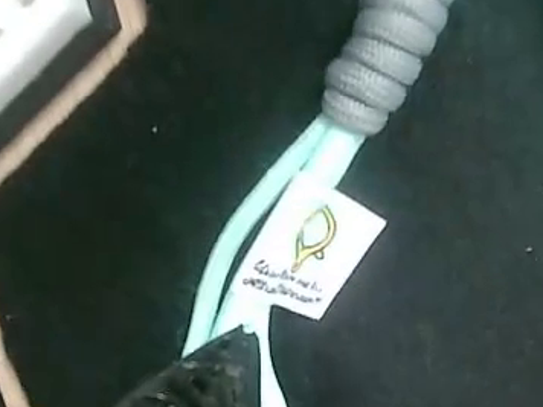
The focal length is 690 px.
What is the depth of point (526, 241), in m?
0.162
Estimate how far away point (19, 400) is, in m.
0.165
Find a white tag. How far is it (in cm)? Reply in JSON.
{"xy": [308, 259], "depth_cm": 15.9}
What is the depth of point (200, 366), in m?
0.121
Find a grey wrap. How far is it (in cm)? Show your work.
Pixel: (394, 16)
Edge pixels: (356, 20), (428, 56)
Span in pixels = √((428 - 356)² + (56 - 20)²) = 80 px
Actual span ≈ 1.7 cm
Distance = focal length × actual span / span in pixels = 690 × 1.7 / 80 = 14.7 cm
